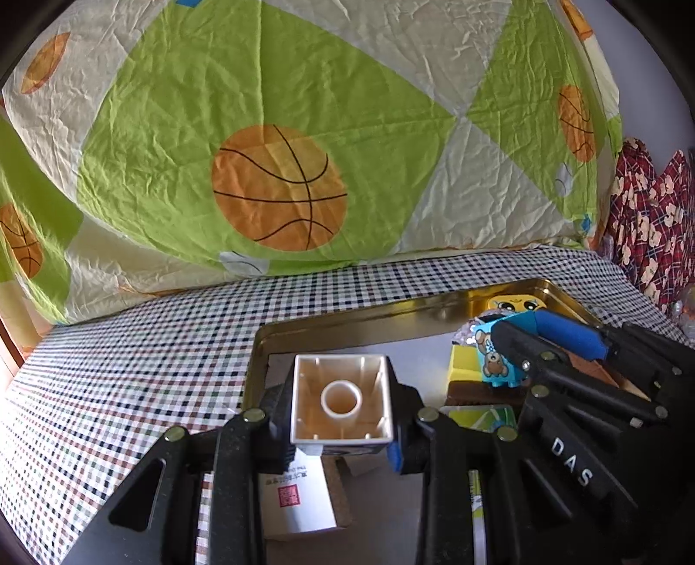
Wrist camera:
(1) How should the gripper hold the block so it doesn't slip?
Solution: Squeeze it evenly on opposite sides.
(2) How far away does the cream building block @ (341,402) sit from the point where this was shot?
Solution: 8.4 centimeters
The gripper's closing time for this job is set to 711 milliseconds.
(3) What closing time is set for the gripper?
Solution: The gripper's closing time is set to 711 milliseconds.
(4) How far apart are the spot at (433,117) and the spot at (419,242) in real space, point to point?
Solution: 17.5 centimeters
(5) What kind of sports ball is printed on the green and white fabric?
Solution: Basketball
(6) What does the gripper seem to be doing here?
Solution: It is holding a toy block over a tray of small items, either picking it up or putting it in.
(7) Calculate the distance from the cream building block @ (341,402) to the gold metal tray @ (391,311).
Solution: 13.3 centimeters
